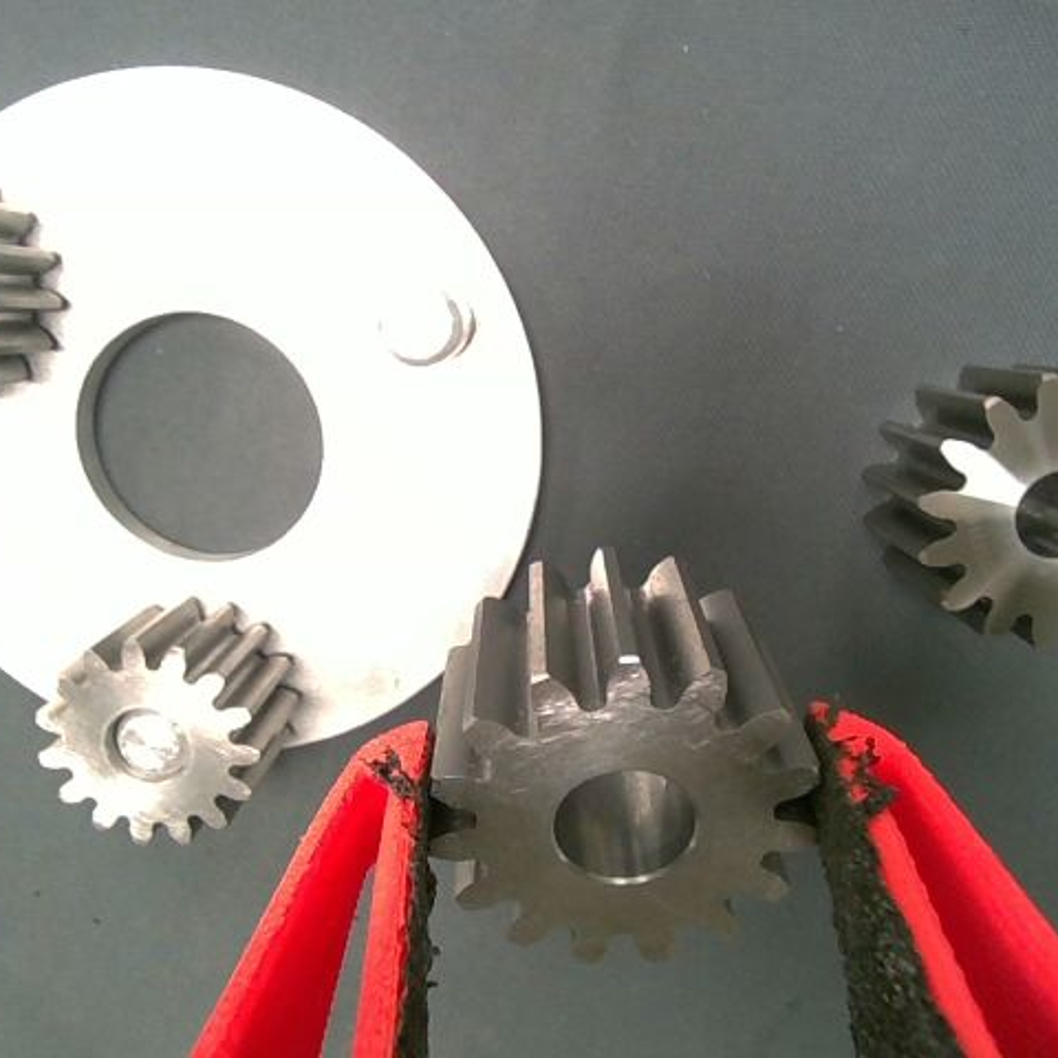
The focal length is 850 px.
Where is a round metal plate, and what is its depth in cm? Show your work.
Pixel: (212, 192)
Opposite edges: (152, 602), (314, 101)
Span in pixels = sqrt((314 - 152)^2 + (602 - 101)^2) = 527 px
Actual span ≈ 10.6 cm
Distance from the camera = focal length * actual span / span in pixels = 850 * 10.6 / 527 = 17.1 cm
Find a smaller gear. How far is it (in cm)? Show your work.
Pixel: (168, 717)
Opposite edges: (81, 659), (259, 777)
Span in pixels = sqrt((259 - 81)^2 + (777 - 659)^2) = 214 px
Actual span ≈ 4.1 cm
Distance from the camera = focal length * actual span / span in pixels = 850 * 4.1 / 214 = 16.3 cm
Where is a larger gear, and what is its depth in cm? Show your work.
Pixel: (624, 750)
Opposite edges: (436, 743), (817, 770)
Span in pixels = sqrt((817 - 436)^2 + (770 - 743)^2) = 382 px
Actual span ≈ 3.8 cm
Distance from the camera = focal length * actual span / span in pixels = 850 * 3.8 / 382 = 8.5 cm
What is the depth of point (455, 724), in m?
0.090
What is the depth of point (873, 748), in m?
0.082
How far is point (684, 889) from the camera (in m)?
0.091
